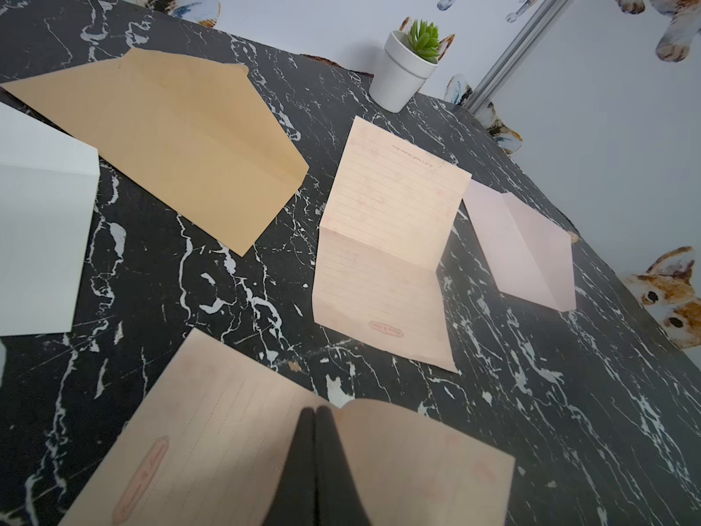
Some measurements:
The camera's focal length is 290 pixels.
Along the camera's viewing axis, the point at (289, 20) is 44.8 cm out.
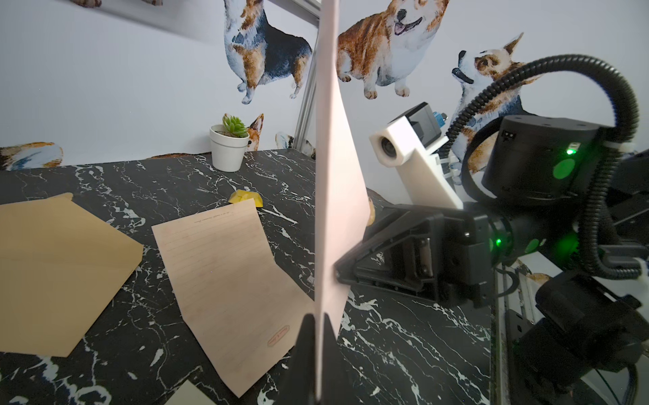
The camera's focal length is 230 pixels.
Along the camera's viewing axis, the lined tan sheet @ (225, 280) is 29.3 cm out.
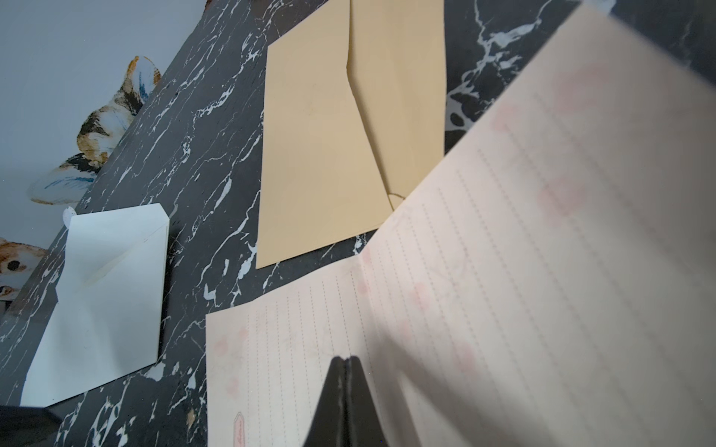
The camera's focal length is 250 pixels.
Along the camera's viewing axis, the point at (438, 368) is 8.6 cm out.
